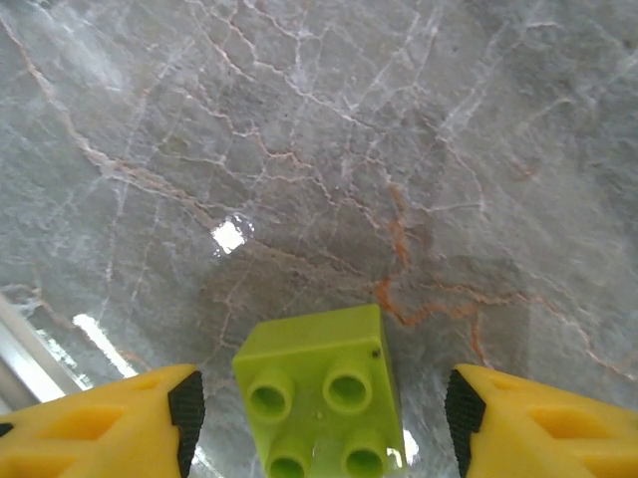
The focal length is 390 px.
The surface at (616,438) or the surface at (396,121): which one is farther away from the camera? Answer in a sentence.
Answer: The surface at (396,121) is further away.
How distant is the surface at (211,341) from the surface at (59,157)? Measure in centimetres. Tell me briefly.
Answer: About 6.1 centimeters apart.
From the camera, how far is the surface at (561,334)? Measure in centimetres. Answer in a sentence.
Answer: I'd estimate 9.0 centimeters.
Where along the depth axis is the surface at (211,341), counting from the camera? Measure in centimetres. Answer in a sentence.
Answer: It's about 10.3 centimeters away.
